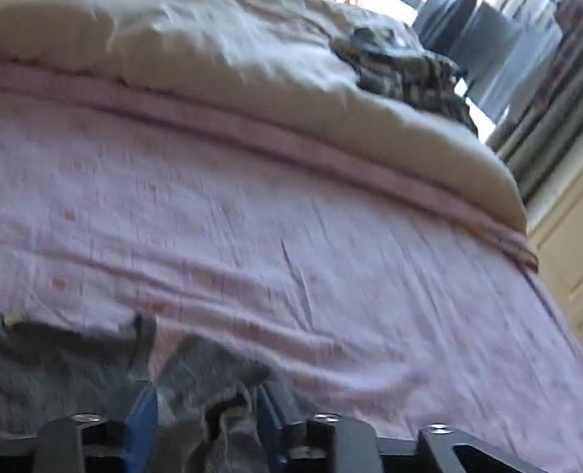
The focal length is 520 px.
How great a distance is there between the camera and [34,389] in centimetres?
26.6

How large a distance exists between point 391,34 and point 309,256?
2.528 ft

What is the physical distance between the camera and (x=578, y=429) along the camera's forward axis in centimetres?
54.0

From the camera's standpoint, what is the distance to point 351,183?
720 mm

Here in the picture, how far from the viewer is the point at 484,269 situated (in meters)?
0.731

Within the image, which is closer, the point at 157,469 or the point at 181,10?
the point at 157,469

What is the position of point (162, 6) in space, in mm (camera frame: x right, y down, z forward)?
(-165, -318, 644)

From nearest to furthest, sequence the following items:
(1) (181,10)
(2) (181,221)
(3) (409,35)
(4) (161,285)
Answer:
(4) (161,285) < (2) (181,221) < (1) (181,10) < (3) (409,35)

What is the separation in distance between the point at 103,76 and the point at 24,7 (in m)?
0.131

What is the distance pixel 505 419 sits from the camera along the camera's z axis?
0.475 meters

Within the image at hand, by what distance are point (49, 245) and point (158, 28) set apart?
13.68 inches

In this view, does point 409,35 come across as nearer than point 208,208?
No

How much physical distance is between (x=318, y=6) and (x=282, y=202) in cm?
75.2

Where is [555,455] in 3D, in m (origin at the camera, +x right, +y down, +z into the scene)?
(0.296, 0.225, 0.471)

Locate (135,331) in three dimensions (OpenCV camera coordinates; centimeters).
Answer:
(-10.6, 6.4, 33.7)

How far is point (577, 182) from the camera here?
1745 millimetres

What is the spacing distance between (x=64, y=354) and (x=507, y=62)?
6.219 feet

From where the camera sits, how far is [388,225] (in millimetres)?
674

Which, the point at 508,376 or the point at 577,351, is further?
the point at 577,351

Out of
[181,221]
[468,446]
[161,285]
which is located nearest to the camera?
[468,446]

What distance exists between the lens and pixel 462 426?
431 mm

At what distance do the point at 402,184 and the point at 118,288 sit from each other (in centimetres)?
50.7

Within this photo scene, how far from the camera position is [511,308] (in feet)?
2.248
